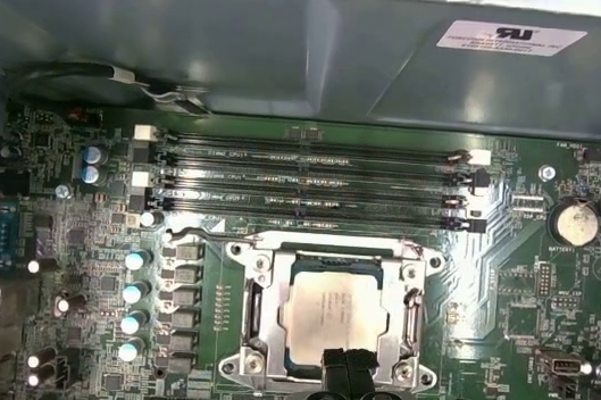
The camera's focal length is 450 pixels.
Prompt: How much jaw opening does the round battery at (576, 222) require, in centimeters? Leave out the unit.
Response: 2.4

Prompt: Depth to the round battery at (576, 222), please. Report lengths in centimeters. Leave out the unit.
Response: 21.2

